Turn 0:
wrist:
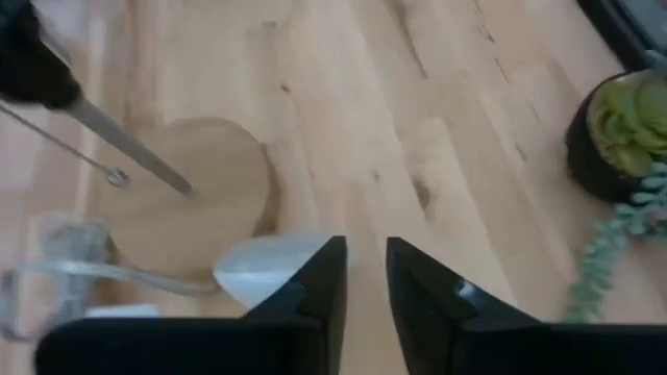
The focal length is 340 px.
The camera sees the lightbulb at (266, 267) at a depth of 20cm.
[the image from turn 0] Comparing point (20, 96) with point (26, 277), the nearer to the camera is point (20, 96).
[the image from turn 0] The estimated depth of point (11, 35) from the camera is 12cm.
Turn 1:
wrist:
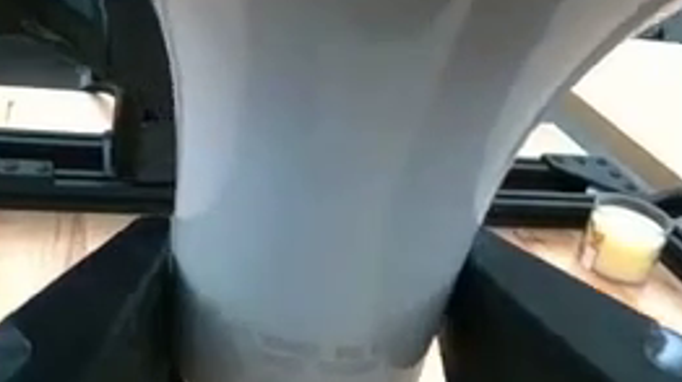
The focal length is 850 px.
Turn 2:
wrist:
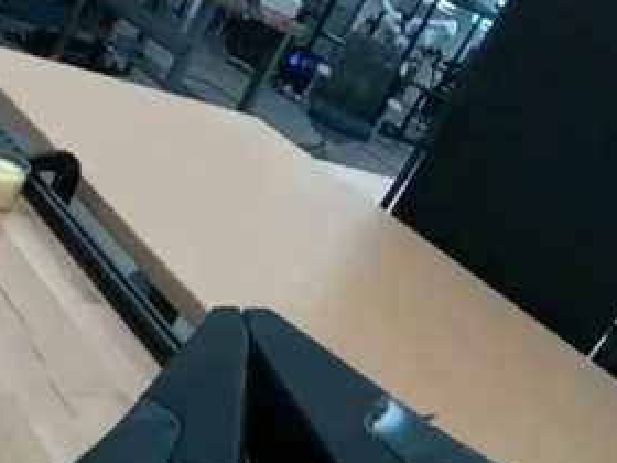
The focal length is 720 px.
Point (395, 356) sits 78cm from the camera.
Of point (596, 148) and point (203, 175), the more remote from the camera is point (596, 148).
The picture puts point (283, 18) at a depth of 338cm.
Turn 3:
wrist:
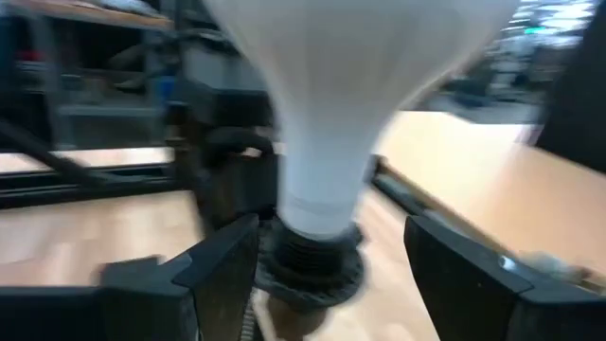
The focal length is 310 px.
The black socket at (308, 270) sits 13cm from the camera.
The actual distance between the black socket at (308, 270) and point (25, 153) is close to 45cm.
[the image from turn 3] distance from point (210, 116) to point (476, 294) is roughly 19cm
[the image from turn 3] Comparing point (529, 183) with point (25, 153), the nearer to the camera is point (25, 153).
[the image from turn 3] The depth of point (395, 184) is 65cm.
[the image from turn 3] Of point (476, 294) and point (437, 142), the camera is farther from point (437, 142).
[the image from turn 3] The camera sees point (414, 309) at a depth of 37cm.
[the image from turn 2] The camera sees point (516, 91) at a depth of 127cm.
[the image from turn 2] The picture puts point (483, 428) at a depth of 75cm.
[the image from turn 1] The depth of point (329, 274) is 8cm.
